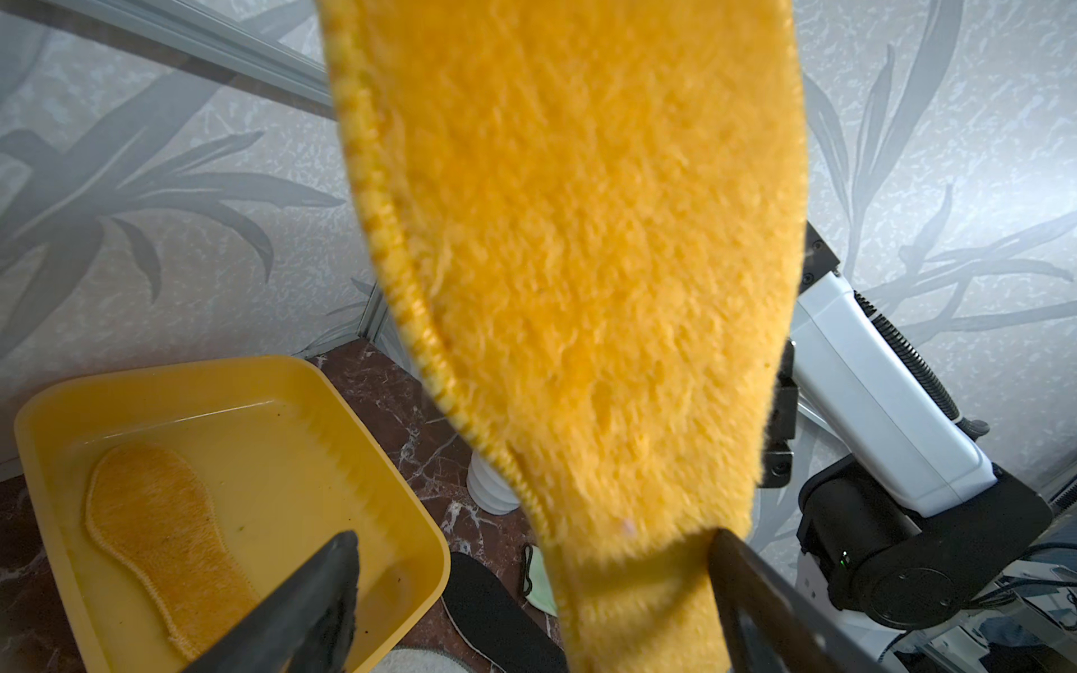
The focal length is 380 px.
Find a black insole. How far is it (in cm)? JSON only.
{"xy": [495, 625], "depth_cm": 44.1}
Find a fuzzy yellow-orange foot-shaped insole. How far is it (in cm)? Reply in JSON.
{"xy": [151, 520], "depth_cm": 34.6}
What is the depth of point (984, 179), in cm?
48.2
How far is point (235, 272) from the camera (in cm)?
46.0
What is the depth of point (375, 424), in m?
0.587
